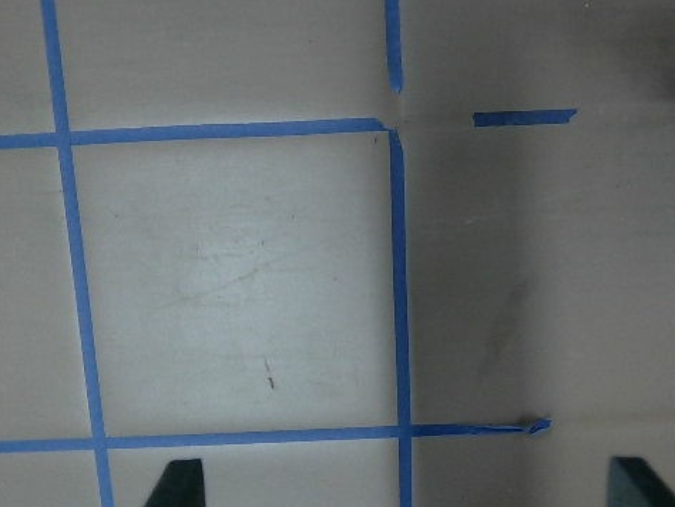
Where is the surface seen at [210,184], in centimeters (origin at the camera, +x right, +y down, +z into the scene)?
(-9.3, -5.1, 48.4)

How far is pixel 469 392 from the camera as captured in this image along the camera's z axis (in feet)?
1.688

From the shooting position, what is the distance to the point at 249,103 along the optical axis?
0.469 meters

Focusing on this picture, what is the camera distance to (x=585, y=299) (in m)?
0.494

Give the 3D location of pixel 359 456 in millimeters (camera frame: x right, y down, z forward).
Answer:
(18, 161, 530)

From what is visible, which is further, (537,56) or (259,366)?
(259,366)

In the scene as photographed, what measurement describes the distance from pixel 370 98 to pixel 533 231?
155 mm

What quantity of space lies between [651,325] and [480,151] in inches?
7.44

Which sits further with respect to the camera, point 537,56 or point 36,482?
point 36,482

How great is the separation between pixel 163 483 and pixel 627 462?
0.096 metres

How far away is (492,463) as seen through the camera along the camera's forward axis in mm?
528

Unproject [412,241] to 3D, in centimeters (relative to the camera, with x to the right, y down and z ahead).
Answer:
(5.6, -0.9, 48.9)

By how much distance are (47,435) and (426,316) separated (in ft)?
1.026

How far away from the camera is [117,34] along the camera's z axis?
462mm

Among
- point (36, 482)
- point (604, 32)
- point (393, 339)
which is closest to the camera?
point (604, 32)

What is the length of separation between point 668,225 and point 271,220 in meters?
0.294

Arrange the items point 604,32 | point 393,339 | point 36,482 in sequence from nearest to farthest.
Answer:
point 604,32 → point 393,339 → point 36,482

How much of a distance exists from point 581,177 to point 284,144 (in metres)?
0.218

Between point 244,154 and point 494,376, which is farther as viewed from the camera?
point 494,376

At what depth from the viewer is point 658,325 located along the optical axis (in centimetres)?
49.7

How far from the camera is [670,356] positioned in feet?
1.649

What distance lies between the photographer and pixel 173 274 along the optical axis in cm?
50.0

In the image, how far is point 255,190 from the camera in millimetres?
484
